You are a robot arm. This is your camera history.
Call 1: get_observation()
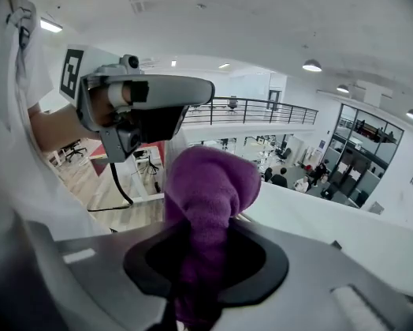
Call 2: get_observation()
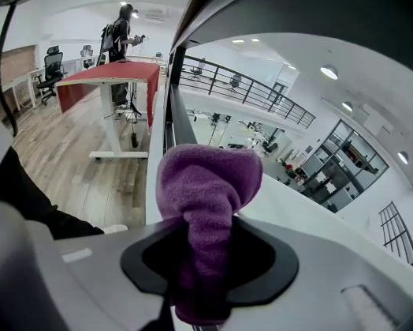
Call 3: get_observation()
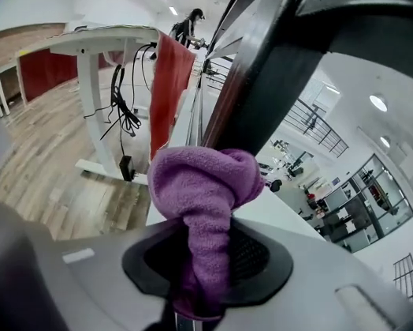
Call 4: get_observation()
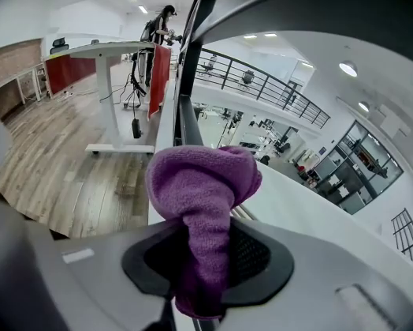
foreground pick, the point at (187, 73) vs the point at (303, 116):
point at (187, 73)
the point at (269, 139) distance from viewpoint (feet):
16.1
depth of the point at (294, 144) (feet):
20.4
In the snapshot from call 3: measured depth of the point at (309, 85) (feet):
11.2
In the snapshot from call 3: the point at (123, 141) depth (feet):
3.0
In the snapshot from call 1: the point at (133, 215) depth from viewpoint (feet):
3.8
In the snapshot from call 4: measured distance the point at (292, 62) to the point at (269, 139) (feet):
11.9
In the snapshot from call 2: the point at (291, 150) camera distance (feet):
21.0
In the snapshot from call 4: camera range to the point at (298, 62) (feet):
10.5
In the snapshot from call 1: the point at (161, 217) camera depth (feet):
3.8
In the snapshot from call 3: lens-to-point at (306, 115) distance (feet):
10.6
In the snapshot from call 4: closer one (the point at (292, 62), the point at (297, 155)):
point at (292, 62)
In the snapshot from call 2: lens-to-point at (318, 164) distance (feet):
17.0
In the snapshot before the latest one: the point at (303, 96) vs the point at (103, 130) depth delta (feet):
10.9
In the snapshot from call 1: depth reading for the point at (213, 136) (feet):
12.1
